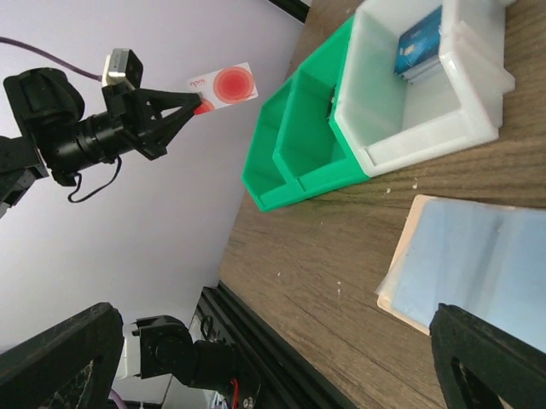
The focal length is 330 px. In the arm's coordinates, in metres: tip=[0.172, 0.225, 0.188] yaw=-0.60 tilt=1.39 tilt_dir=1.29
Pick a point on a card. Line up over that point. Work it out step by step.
Card: pixel (230, 85)
Going straight down, the gripper lands: right of the picture
Gap right in the picture ≈ -0.125 m
Gap up in the picture ≈ 0.369 m
Picture right, in the arm's axes = (cos(yaw), sin(yaw)) = (cos(-0.60), sin(-0.60)) = (0.825, -0.565)
Picture up, in the arm's axes = (-sin(yaw), cos(yaw)) = (0.565, 0.825)
Move = gap right * picture right + gap up * picture up = -0.125 * (0.825, -0.565) + 0.369 * (0.565, 0.825) = (0.105, 0.375) m
New position = tip + move = (0.172, 0.225) + (0.105, 0.375) = (0.277, 0.600) m
Distance to move = sqrt(0.105^2 + 0.375^2) = 0.389 m
Lined up before moving (within 0.02 m)? 0.389 >= 0.02, so no
